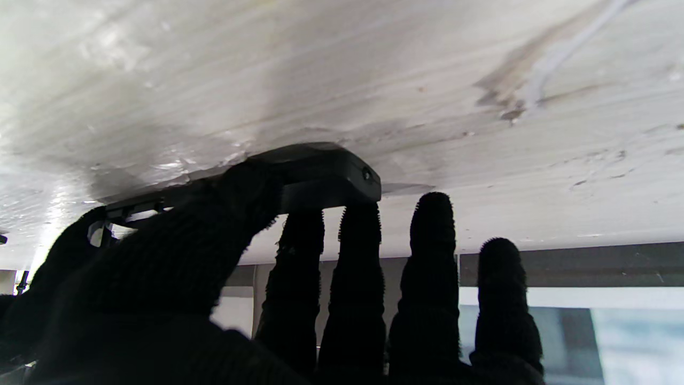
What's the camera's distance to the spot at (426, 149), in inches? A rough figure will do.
4
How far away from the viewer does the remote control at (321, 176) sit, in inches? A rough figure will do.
4
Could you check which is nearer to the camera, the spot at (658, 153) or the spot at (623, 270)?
spot at (658, 153)
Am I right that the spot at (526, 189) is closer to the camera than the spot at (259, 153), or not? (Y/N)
N
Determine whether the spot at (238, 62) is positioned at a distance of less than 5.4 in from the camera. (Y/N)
Y
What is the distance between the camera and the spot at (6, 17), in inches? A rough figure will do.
2
